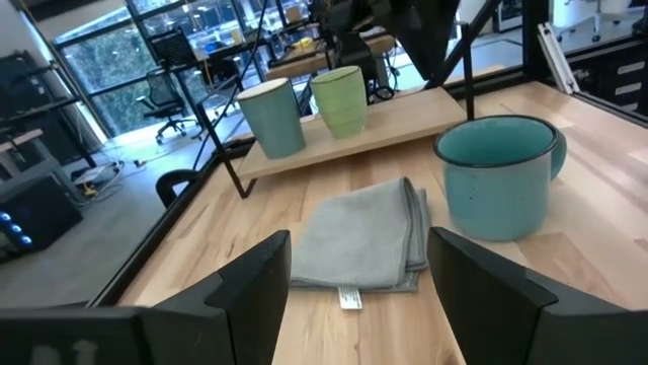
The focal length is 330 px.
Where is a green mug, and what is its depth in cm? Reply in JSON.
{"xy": [341, 100], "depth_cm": 53.7}
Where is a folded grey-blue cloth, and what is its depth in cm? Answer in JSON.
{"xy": [370, 238], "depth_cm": 37.4}
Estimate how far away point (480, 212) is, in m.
0.321
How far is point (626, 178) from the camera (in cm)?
35.7
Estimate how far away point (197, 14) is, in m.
4.087
